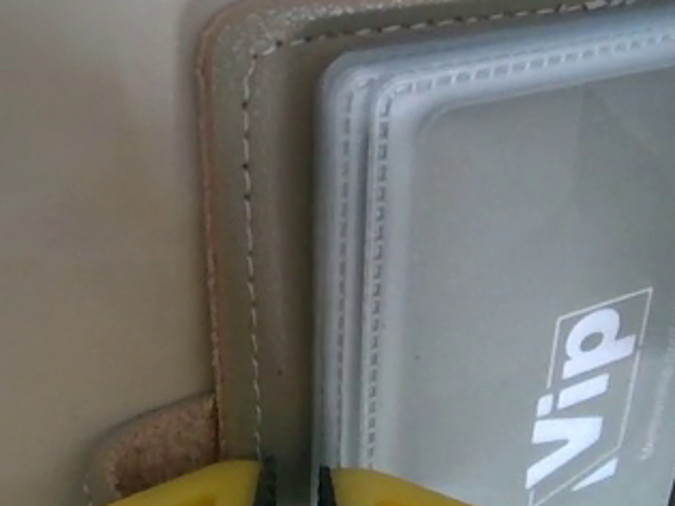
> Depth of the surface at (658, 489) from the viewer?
12.8 centimeters
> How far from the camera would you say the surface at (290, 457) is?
9.2 centimeters
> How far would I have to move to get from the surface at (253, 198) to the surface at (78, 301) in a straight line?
1.9 centimeters
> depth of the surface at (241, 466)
8.8 centimeters
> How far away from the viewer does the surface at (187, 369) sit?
8.7 centimeters
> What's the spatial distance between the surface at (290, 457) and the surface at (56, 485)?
2.4 centimeters
